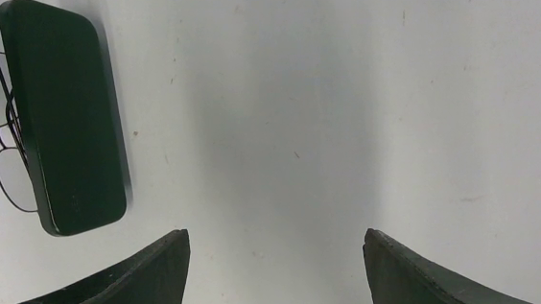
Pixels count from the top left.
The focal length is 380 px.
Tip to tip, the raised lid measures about 16.2cm.
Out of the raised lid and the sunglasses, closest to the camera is the raised lid.
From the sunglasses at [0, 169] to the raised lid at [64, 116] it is 17.6cm.
